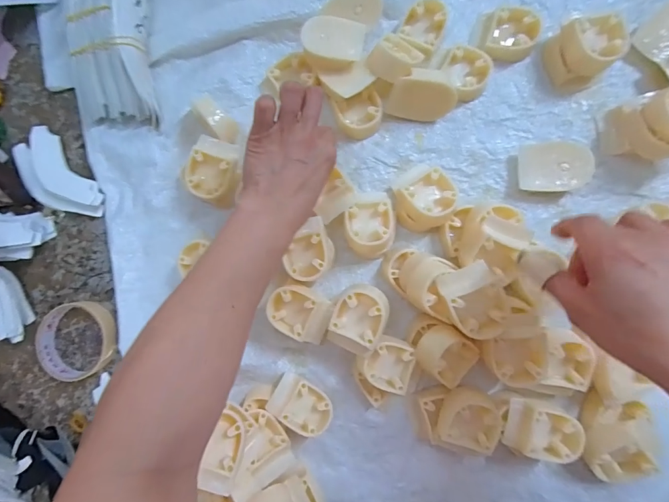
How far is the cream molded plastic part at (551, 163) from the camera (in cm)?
37.1
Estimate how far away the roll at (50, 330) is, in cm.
42.1
